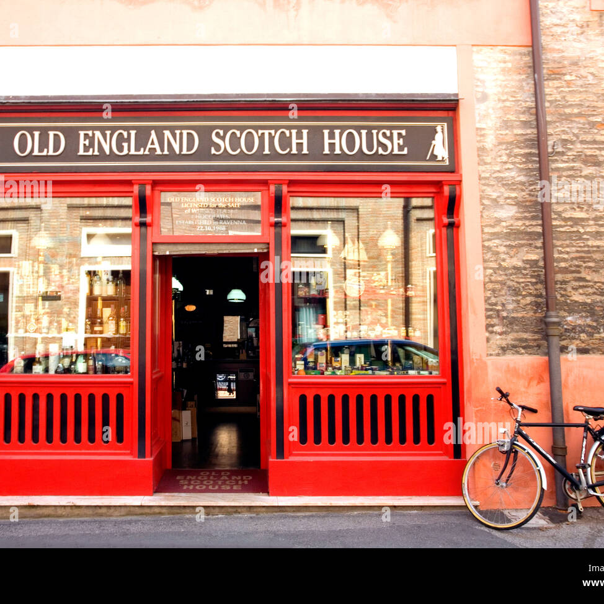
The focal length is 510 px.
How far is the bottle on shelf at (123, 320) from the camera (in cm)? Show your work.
Edge pixels: (124, 305), (123, 335)
Actual size ≈ 35.2 cm
Size in pixels = √((124 − 123)² + (335 − 305)²) = 30 px
Distance from the camera = focal length × actual size / size in pixels = 510 × 35.2 / 30 = 598.4 cm
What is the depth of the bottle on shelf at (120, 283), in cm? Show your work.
Edge pixels: (120, 270), (120, 296)
Actual size ≈ 30.9 cm
Size in pixels = 296 − 270 = 26 px
Distance from the camera = focal length × actual size / size in pixels = 510 × 30.9 / 26 = 606.1 cm
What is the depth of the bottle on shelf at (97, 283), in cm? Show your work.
Edge pixels: (96, 271), (97, 295)
Actual size ≈ 28.7 cm
Size in pixels = √((97 − 96)² + (295 − 271)²) = 24 px
Distance from the camera = focal length × actual size / size in pixels = 510 × 28.7 / 24 = 609.9 cm
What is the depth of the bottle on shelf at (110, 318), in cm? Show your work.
Edge pixels: (112, 305), (112, 336)
Actual size ≈ 36.5 cm
Size in pixels = 336 − 305 = 31 px
Distance from the camera = focal length × actual size / size in pixels = 510 × 36.5 / 31 = 600.5 cm
